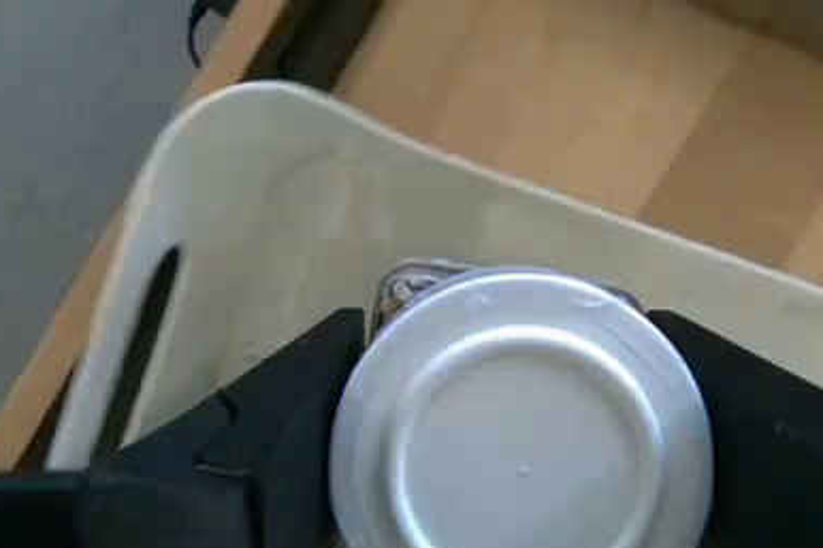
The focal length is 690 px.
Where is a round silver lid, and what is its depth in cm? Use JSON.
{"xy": [523, 433], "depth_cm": 7.8}
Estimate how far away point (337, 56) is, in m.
0.20
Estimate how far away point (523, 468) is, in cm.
7.8
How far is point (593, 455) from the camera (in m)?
0.08
